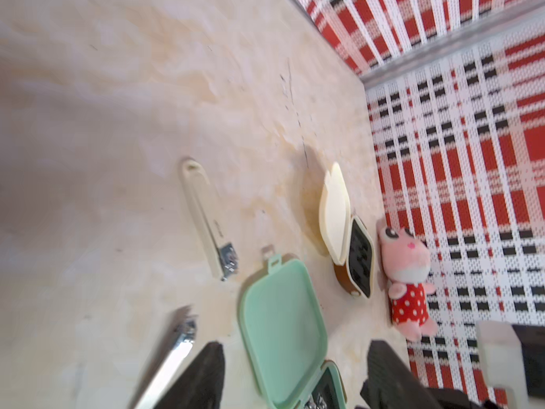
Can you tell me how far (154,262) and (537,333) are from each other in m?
0.246

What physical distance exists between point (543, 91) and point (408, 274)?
0.450 m

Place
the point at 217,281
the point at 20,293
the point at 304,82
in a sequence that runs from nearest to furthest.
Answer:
the point at 20,293, the point at 217,281, the point at 304,82

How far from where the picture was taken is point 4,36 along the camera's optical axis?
14.0cm

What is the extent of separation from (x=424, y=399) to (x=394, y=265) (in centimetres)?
49.5

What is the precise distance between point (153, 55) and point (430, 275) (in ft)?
2.272

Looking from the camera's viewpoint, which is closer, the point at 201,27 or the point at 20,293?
the point at 20,293

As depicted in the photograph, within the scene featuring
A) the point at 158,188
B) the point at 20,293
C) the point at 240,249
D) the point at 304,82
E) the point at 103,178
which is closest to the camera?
the point at 20,293

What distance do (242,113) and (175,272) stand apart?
0.517 feet

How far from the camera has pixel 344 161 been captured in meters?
0.469

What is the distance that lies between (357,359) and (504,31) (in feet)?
2.287

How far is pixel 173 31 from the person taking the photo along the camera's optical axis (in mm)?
221

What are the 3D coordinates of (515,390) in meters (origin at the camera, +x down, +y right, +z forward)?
(0.104, 0.145, 0.148)

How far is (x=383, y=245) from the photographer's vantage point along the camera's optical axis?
1.761 feet

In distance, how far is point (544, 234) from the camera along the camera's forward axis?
0.501m

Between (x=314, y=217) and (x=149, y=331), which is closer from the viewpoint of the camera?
(x=149, y=331)

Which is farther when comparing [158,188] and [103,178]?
[158,188]

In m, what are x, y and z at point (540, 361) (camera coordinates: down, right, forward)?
(0.085, 0.155, 0.142)

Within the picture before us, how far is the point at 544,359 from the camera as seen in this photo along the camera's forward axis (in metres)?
0.141

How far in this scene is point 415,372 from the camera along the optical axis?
64.8 centimetres

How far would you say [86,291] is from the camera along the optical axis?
5.81 inches

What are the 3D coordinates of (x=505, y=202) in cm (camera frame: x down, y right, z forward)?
(-0.3, 50.7, 54.1)

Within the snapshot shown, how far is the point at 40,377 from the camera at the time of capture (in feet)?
0.424
